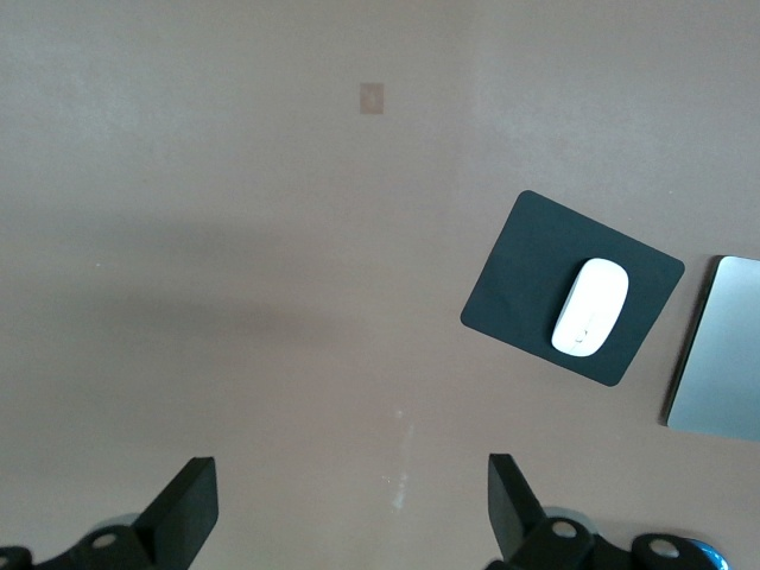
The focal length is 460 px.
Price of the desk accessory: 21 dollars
1. Checking alignment with the white mouse located at (590, 308): does the arm go left or right?
right
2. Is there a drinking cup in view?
No, there isn't.
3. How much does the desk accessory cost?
The desk accessory costs 21 dollars.
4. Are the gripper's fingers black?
Yes, they are.
5. How far forward must the end effector still travel before its fingertips draw level with the white mouse located at (590, 308), in mm? Number only.
332
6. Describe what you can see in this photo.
A white computer mouse rests on a dark, tilted mouse pad on a plain, light greyish surface. To its right is a flat, silvery-grey object that is partly cut off by the edge of the photo. Two black gripper fingers reach in from the bottom.
